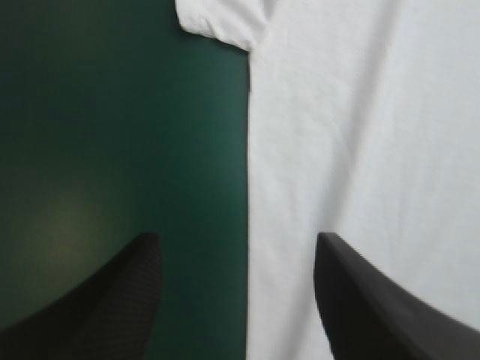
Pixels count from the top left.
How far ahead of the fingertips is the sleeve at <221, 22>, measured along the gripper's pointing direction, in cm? 22.5 centimeters ahead.
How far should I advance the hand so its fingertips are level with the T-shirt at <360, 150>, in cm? Approx. 16.7 centimeters.
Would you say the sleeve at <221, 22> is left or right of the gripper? Looks like left.
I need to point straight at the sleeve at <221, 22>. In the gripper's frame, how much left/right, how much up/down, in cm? The sideways and vertical offset from the gripper's axis to the sleeve at <221, 22> is 1.2 centimeters to the left and 7.1 centimeters up.
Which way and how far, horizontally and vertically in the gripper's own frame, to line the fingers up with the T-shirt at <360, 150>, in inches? It's 3.7 inches to the right and 0.8 inches down in the gripper's frame.
